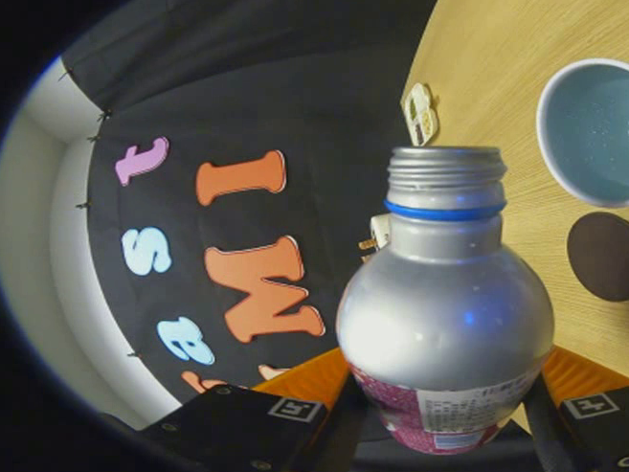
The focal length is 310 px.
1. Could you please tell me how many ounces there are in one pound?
There are 16 ounces in one pound.
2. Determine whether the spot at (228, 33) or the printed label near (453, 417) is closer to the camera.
printed label near (453, 417)
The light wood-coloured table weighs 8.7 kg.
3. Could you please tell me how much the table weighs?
8.7 kg
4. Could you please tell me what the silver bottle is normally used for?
It is normally used for holding a drink or another liquid.
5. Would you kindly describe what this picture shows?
A gripper holds a silver, round-bodied bottle with no cap beside a light wood-coloured table, with colourful letters on a black cloth in the background.
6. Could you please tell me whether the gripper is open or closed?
Closed on an object
